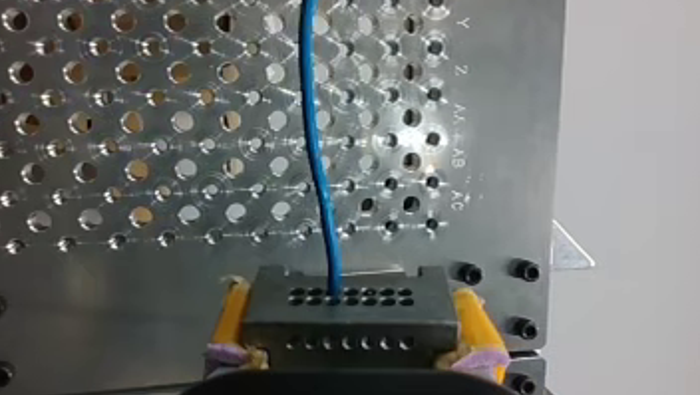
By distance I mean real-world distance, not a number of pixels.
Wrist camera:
Straight-line distance, the spot at (438, 118) to the spot at (492, 292): 9.0cm.
Comparing how far the spot at (118, 185) and the spot at (492, 292) are from the camera, the farther is the spot at (492, 292).
Relative to the camera, the spot at (376, 116) sits at a depth of 26.8cm.
In camera coordinates, the spot at (390, 32) has a depth of 26.2cm.
The distance between the lens and the spot at (6, 300) is 24.9cm.
distance from the spot at (390, 32) to the spot at (118, 185) is roughly 13.3cm
Relative to the camera, the spot at (603, 80) sits at a depth of 29.9cm.
